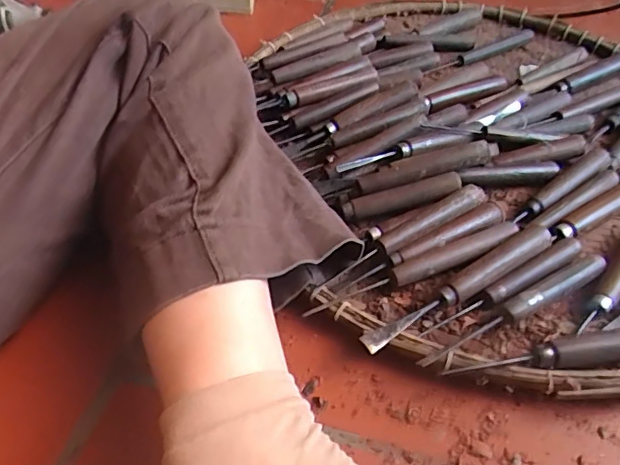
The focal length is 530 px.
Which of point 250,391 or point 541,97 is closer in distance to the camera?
point 250,391

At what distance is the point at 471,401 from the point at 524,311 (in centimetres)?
7.9

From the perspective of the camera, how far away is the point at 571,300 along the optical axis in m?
0.405

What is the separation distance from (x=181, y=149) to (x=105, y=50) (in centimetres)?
9.0

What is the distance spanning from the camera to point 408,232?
0.410 m

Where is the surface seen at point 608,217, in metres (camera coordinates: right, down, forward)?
(0.262, -0.013, 0.462)

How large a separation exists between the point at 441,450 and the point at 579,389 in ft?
0.325

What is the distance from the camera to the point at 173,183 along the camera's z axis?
32.9cm

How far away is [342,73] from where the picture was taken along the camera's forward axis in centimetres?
56.6

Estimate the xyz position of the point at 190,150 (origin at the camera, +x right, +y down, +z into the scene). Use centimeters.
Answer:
(-7.7, -5.3, 33.8)

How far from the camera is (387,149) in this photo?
0.470 m

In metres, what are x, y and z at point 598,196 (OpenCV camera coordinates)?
(0.256, -0.032, 0.466)

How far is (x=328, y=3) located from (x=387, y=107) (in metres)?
0.329

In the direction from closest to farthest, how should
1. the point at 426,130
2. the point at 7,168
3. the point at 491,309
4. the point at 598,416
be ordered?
the point at 7,168 → the point at 598,416 → the point at 491,309 → the point at 426,130

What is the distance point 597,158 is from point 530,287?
0.611 ft

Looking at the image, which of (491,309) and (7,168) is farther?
(491,309)

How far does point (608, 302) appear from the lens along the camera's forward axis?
395 millimetres

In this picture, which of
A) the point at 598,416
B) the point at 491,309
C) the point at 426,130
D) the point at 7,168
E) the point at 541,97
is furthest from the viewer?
the point at 541,97

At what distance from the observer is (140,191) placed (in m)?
0.334

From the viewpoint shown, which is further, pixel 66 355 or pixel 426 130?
pixel 426 130

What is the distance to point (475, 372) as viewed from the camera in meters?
0.354

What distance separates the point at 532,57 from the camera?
2.150ft

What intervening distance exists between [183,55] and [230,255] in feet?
0.537
